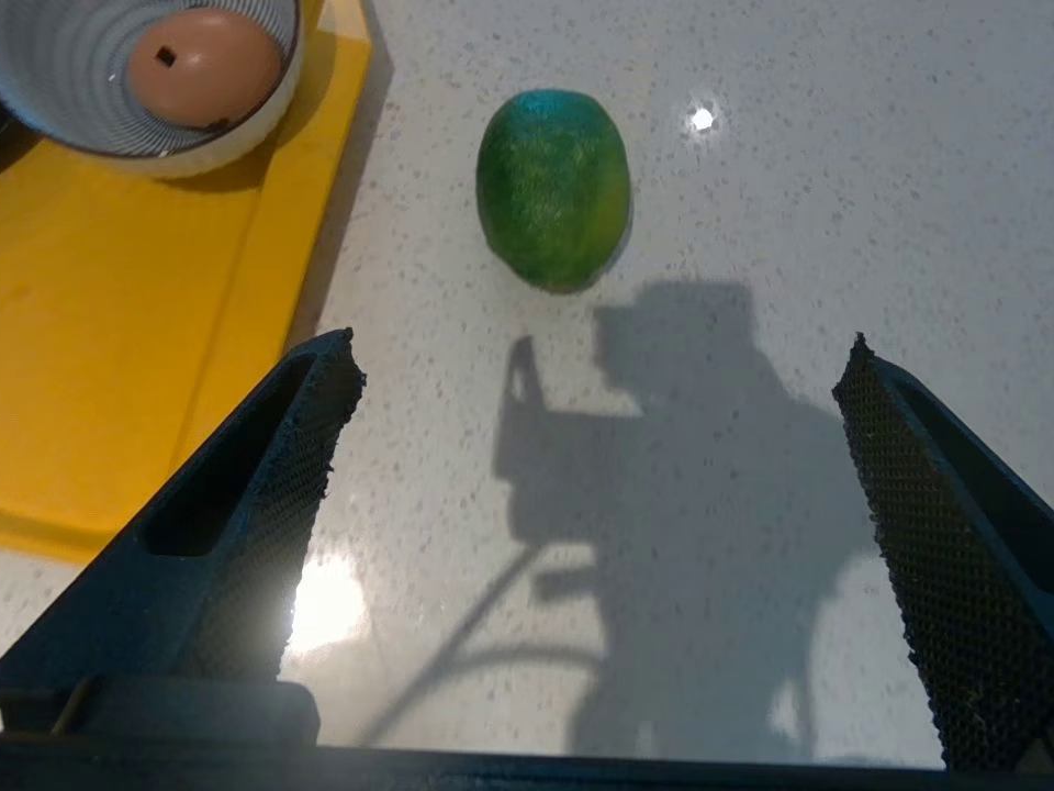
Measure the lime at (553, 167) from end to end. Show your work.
Actual size ≈ 8.1 cm
Edges: (553, 89), (553, 293)
Size in the image = 293 − 89 = 204 px
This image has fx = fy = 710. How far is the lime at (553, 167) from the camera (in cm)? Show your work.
Depth = focal length × actual size / size in the image = 710 × 8.1 / 204 = 28.2 cm
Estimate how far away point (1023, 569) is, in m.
0.084
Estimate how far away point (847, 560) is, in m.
0.328
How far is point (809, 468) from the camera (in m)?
0.331
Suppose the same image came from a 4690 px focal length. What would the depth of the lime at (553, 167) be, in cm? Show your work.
Depth = focal length × actual size / size in the image = 4690 × 8.1 / 204 = 186.2 cm
